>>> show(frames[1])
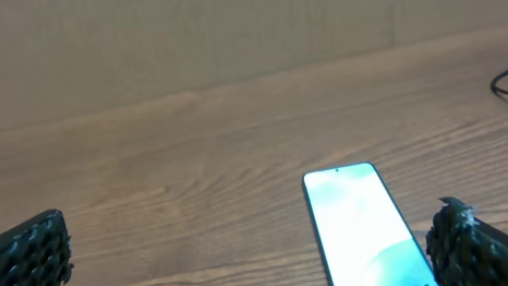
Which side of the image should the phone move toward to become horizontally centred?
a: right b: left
b: left
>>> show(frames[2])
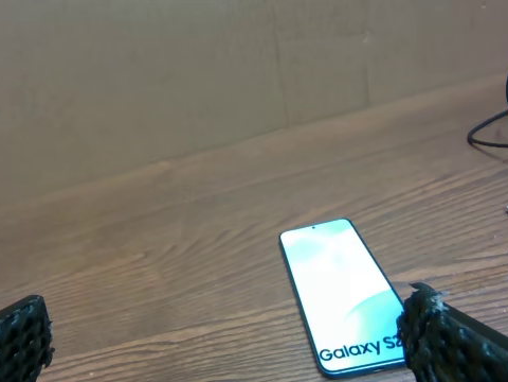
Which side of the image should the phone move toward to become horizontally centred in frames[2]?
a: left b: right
a: left
